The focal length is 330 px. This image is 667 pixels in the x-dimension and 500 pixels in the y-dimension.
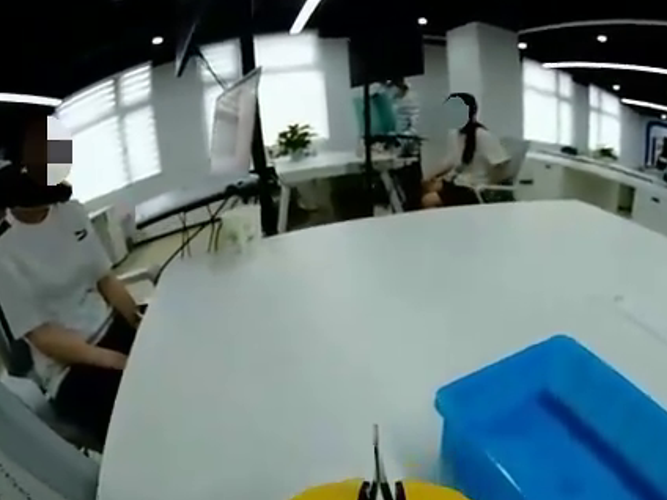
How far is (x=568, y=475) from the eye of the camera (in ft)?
0.423

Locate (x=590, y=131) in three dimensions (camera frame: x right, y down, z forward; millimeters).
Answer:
(4534, -2539, 4545)

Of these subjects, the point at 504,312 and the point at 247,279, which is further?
the point at 247,279

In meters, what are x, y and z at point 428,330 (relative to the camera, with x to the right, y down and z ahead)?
(0.091, 0.077, 0.303)

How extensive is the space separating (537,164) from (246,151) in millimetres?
2959

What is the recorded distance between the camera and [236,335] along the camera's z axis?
334mm

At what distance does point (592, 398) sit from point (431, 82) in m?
4.952

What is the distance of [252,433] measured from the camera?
0.683ft

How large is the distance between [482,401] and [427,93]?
488.5 cm

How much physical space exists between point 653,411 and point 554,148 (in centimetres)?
607.7

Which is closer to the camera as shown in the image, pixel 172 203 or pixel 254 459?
pixel 254 459

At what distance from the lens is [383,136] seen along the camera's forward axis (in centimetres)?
168.0

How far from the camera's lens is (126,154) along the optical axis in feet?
12.229

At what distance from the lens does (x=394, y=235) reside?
1.913ft

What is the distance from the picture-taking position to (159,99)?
11.959ft

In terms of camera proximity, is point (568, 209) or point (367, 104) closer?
point (568, 209)

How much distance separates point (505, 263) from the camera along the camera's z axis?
0.433 m

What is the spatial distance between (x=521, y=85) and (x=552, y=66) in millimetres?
1806

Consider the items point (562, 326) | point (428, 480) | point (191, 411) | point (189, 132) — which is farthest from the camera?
point (189, 132)

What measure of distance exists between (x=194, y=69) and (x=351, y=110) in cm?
220.2

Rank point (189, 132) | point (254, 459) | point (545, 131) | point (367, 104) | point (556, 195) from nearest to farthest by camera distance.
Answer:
point (254, 459) → point (367, 104) → point (556, 195) → point (189, 132) → point (545, 131)

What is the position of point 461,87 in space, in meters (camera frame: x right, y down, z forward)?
(1.460, -2.092, 3.549)

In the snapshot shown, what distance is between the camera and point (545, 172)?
258.1cm
